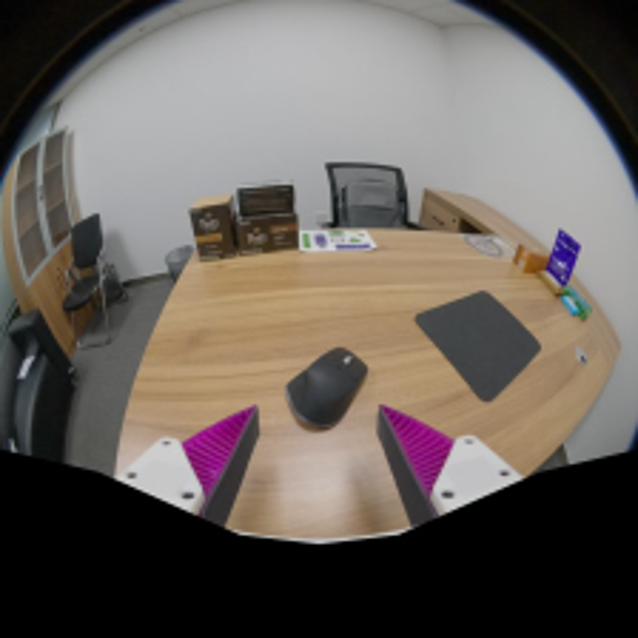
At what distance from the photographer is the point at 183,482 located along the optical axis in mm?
63

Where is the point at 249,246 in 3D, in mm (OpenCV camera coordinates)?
(-170, -174, 573)

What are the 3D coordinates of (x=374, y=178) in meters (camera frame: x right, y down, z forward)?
(0.278, -0.706, 1.095)

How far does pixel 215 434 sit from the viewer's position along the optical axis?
0.355ft

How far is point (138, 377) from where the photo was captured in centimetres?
31.3

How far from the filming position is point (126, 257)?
5.344ft

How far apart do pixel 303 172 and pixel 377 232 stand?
1.13 m

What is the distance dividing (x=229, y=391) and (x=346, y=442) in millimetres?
167

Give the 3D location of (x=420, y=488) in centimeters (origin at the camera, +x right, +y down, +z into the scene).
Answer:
(3.6, 6.1, 6.8)

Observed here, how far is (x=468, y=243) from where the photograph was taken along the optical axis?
2.331 ft

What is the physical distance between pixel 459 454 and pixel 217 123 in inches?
74.22

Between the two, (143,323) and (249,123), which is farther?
(143,323)

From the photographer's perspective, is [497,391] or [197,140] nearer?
[497,391]

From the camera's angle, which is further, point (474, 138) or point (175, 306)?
point (474, 138)

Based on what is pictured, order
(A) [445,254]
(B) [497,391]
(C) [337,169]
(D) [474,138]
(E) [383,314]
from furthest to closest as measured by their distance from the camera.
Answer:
(D) [474,138]
(C) [337,169]
(A) [445,254]
(E) [383,314]
(B) [497,391]

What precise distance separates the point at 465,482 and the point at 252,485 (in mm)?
238

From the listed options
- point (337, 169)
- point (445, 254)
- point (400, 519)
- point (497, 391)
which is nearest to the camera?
point (400, 519)

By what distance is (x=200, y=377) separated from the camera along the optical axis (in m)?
0.33

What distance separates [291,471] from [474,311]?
1.446ft

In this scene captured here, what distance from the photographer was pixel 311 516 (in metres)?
0.20

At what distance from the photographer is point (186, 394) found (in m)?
0.30

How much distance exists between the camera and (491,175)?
1174 mm

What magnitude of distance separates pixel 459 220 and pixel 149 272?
233.1 centimetres
